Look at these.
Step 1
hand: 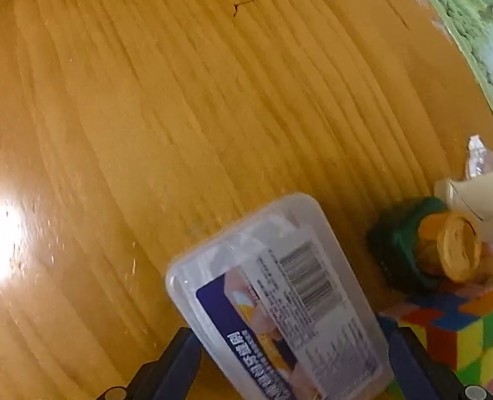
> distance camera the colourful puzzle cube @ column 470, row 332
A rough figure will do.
9 cm
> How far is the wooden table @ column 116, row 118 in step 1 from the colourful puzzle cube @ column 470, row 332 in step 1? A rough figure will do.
17 cm
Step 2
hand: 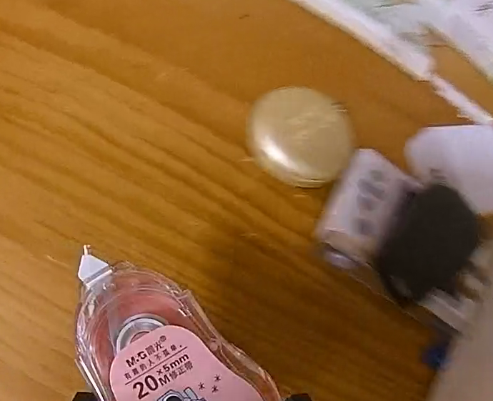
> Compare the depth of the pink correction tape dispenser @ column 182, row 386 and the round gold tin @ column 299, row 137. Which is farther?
the round gold tin
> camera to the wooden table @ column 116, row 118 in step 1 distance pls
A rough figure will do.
13 cm
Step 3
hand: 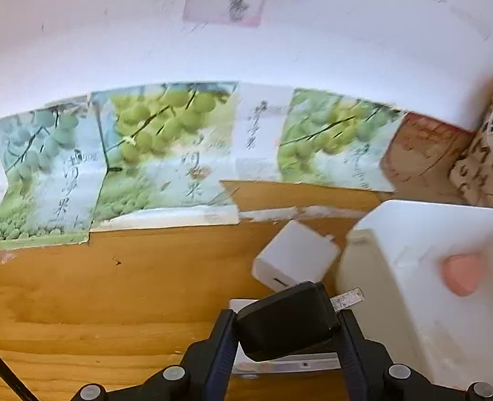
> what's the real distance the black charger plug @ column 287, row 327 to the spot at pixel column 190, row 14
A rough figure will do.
27 cm
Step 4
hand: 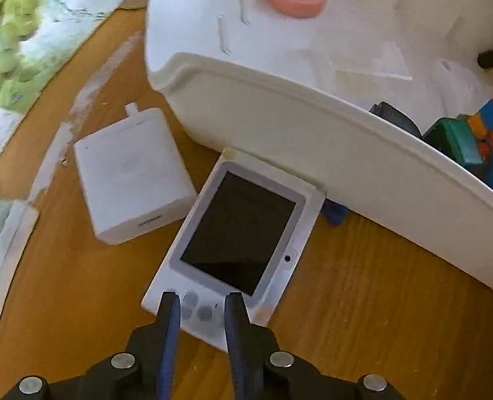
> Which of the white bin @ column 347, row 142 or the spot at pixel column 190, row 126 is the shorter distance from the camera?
the white bin @ column 347, row 142
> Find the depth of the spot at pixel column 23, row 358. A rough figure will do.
13 cm
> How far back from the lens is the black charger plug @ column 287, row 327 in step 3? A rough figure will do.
10 cm
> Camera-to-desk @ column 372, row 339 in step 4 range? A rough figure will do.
15 cm
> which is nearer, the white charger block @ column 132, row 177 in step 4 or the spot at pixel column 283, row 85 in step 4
the spot at pixel column 283, row 85 in step 4
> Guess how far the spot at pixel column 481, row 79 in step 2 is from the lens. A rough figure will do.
31 cm
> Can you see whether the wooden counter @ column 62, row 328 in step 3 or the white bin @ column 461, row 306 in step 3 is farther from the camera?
the white bin
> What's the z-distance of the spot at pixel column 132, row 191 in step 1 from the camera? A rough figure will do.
12 cm
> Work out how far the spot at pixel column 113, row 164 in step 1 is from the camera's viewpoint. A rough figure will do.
12 cm
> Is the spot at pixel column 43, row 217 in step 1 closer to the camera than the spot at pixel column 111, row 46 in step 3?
yes
